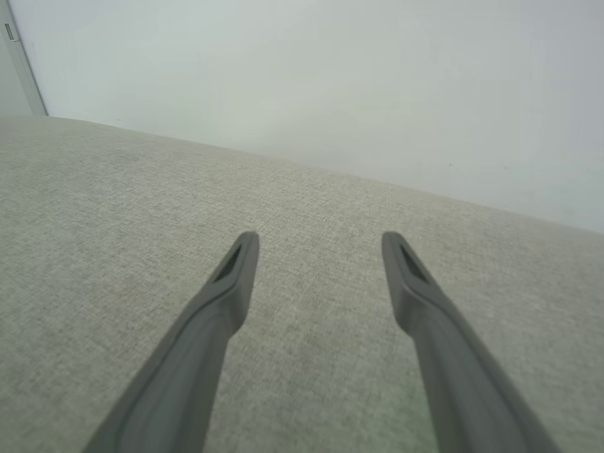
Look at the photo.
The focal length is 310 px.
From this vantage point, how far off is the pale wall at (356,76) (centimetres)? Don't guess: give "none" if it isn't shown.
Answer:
42.8
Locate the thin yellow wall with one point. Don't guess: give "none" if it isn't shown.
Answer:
none
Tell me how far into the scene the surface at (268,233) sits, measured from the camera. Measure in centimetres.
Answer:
18.2
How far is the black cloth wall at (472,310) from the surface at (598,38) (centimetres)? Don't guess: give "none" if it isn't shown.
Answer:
none
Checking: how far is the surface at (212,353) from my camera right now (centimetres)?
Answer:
7.3
